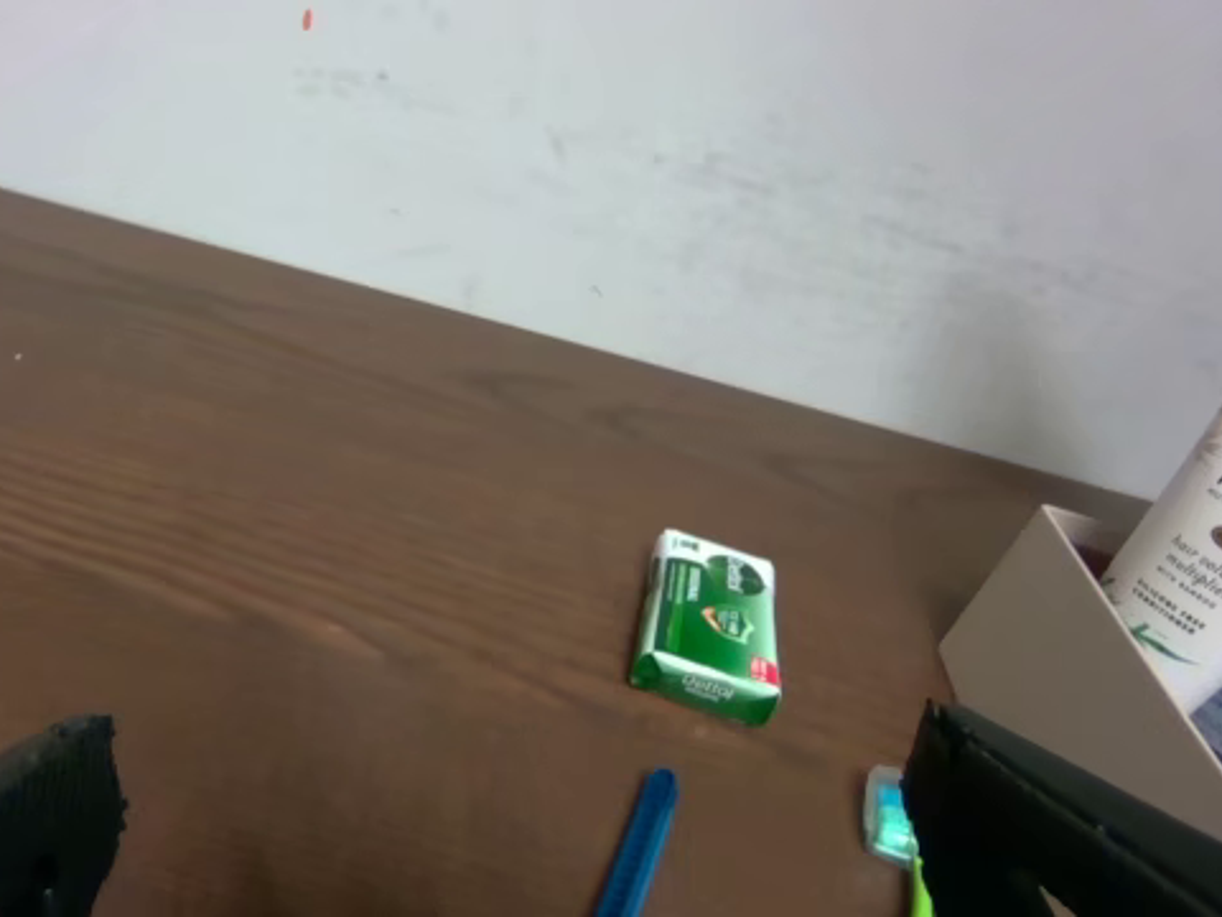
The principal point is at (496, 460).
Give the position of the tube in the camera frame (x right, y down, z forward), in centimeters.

25.5, 4.0, 29.4

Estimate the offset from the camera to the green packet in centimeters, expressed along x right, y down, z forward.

8.2, 7.9, 32.9

